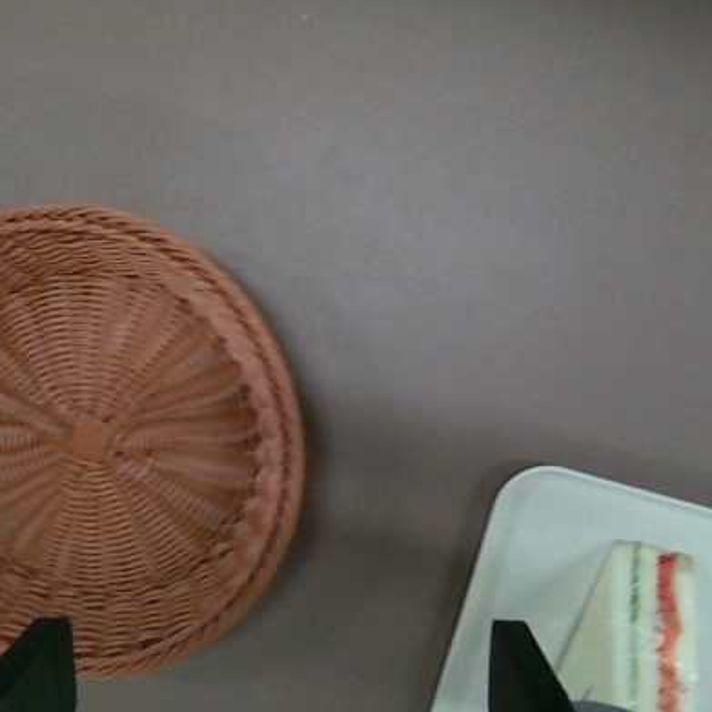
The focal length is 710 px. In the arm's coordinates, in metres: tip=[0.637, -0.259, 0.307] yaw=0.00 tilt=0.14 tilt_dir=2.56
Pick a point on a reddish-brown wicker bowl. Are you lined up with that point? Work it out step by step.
Reddish-brown wicker bowl: at (71, 457)
Spot straight below the gripper: (371, 441)
Error right in the picture: about -0.198 m
Error up in the picture: about -0.010 m
Picture right, in the arm's axes = (cos(yaw), sin(yaw)) = (cos(0.00), sin(0.00)) = (1.000, 0.000)
Picture up, in the arm's axes = (-sin(yaw), cos(yaw)) = (0.000, 1.000)
Move = error right * picture right + error up * picture up = -0.198 * (1.000, 0.000) + (-0.010) * (0.000, 1.000) = (-0.198, -0.010) m
Goal = tip + move = (0.637, -0.259) + (-0.198, -0.010) = (0.439, -0.269) m
Distance to move = sqrt((-0.198)^2 + (-0.010)^2) = 0.198 m
Lined up (within 0.02 m)? 0.198 >= 0.02, so no
